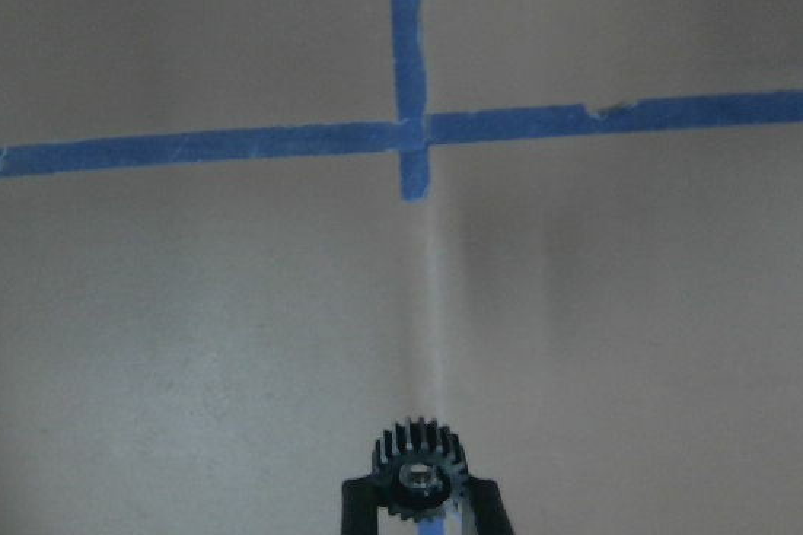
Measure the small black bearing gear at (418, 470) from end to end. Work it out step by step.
Real size ≈ 2.4 cm
Edge pixels: (409, 420), (428, 518)
Size in the image = √((428 - 409)² + (518 - 420)²) = 100 px
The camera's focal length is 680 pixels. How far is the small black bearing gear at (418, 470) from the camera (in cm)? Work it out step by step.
Distance from the camera = focal length × real size / size in the image = 680 × 2.4 / 100 = 16.3 cm
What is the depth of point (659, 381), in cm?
23.5
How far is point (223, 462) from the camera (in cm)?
25.1
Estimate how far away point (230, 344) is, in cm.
23.9
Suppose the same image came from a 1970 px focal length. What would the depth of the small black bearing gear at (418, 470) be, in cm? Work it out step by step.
Distance from the camera = focal length × real size / size in the image = 1970 × 2.4 / 100 = 47.3 cm
